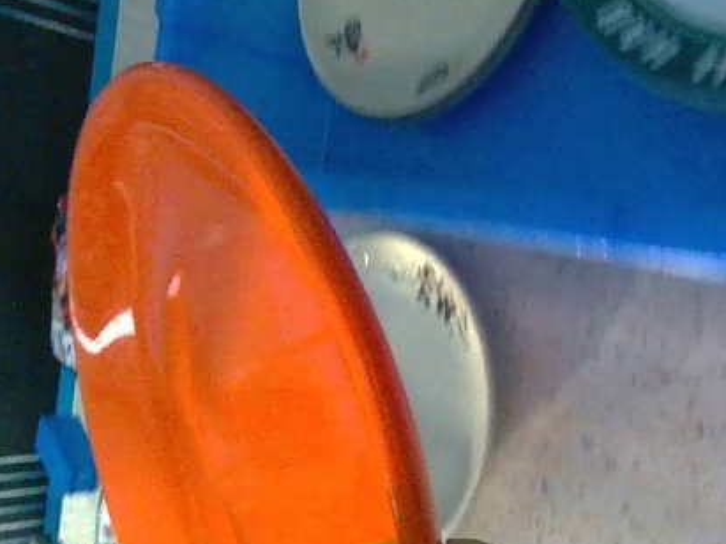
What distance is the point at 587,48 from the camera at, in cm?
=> I'd say 26.1 centimetres.
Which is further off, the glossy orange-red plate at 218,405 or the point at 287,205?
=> The glossy orange-red plate at 218,405 is deeper.
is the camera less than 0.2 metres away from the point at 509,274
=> no
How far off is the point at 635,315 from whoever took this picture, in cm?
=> 24.2 centimetres.
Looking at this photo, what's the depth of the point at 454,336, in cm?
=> I'd say 30.3 centimetres.
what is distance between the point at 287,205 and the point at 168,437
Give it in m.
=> ~0.125 metres
